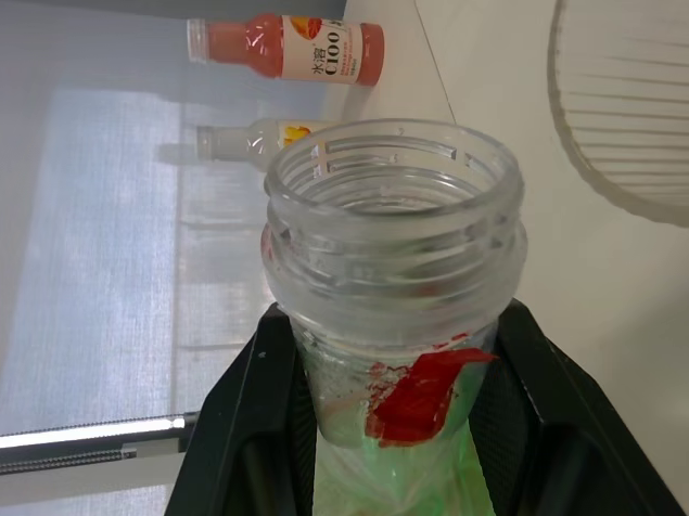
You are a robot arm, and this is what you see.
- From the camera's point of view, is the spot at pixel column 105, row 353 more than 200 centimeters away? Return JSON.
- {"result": false}
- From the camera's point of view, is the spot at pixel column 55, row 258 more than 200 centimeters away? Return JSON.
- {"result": false}
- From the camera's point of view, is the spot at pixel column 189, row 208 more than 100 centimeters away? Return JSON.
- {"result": false}
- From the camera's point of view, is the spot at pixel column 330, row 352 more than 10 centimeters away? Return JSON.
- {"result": false}
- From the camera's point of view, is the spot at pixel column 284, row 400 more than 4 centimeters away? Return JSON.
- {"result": true}
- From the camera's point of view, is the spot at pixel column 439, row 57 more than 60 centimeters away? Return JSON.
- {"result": false}
